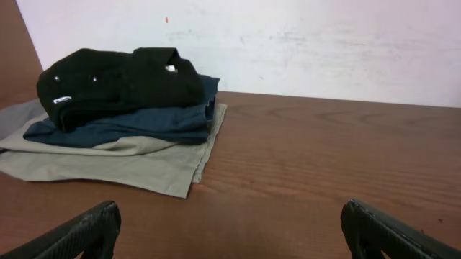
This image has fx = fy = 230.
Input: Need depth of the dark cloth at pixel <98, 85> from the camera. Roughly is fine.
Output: About 34 centimetres.
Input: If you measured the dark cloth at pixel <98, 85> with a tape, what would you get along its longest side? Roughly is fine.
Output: I make the dark cloth at pixel <98, 85> about 24 centimetres.
